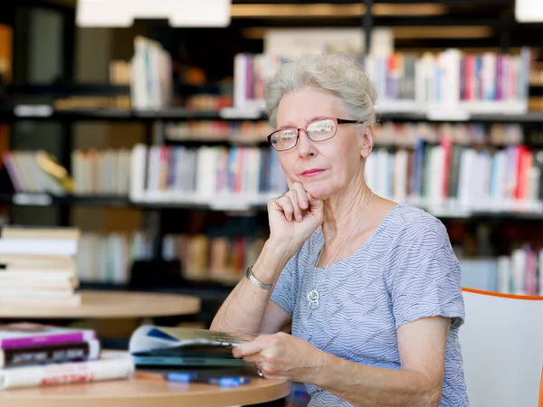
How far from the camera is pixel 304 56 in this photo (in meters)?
1.80

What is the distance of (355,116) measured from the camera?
178cm

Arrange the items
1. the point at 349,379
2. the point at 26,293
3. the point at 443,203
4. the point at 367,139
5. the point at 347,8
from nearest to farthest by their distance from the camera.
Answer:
1. the point at 349,379
2. the point at 367,139
3. the point at 26,293
4. the point at 443,203
5. the point at 347,8

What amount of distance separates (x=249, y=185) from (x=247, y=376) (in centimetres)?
311

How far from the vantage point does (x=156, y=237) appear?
4.88 meters

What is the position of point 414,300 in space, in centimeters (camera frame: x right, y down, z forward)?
(27, 18, 156)

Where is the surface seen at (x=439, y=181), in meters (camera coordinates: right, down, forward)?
(0.87, -0.11, 4.26)

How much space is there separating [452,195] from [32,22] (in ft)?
14.5

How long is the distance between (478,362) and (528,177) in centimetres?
240

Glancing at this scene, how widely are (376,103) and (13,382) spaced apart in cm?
102

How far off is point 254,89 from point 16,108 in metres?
1.38

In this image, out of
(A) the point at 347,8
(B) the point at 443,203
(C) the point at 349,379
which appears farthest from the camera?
(A) the point at 347,8

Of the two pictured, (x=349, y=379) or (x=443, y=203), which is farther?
(x=443, y=203)

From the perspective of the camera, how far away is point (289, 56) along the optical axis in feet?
15.6

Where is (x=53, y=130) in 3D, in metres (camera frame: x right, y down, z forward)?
(-1.90, -0.63, 7.20)

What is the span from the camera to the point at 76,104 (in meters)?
6.18

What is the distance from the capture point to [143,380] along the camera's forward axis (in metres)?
1.34

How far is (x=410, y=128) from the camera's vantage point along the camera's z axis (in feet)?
20.0

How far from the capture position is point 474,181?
4.23m

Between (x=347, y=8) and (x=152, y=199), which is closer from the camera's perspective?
(x=152, y=199)

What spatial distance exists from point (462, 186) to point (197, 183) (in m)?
1.43

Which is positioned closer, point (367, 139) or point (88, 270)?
point (367, 139)

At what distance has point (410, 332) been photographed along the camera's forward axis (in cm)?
153
